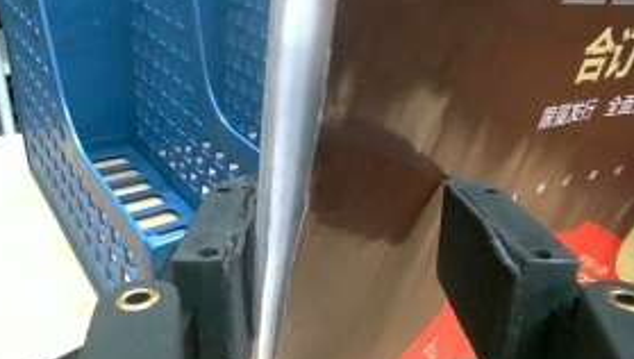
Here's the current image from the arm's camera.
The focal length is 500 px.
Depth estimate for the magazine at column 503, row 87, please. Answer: About 9.6 cm.
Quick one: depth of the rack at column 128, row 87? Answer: Close to 40.5 cm.
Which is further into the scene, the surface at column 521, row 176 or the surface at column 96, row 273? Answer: The surface at column 96, row 273 is more distant.
